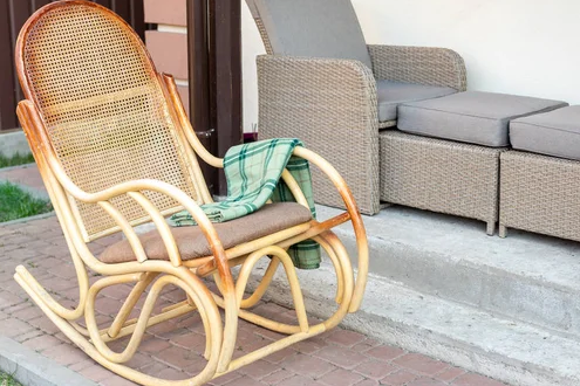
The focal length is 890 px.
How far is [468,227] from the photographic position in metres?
3.65

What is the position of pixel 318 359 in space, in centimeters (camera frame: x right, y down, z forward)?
(10, 56, 301)

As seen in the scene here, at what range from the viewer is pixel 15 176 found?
17.6ft

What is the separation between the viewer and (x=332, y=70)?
374 centimetres

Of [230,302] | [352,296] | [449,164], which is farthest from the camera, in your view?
[449,164]

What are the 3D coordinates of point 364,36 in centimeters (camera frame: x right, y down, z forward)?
(39, -82, 468)

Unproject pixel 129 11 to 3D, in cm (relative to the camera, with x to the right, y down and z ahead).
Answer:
(-114, -130, 638)

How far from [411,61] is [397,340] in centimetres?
162

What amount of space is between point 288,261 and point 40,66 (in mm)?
1092

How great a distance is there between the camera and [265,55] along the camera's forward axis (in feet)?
13.2

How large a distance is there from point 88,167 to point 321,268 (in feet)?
3.37

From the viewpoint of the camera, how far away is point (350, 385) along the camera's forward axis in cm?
282

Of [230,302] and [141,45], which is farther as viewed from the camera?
[141,45]

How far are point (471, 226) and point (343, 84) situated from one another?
79 centimetres

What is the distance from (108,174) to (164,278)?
699mm

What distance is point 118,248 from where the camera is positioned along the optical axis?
2769 mm

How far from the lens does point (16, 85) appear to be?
6051 mm

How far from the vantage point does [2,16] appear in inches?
231

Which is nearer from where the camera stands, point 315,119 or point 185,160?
point 185,160

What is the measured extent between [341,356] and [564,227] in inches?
38.3

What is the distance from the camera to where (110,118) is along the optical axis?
10.6ft

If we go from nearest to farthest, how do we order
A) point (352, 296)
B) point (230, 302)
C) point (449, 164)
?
1. point (230, 302)
2. point (352, 296)
3. point (449, 164)
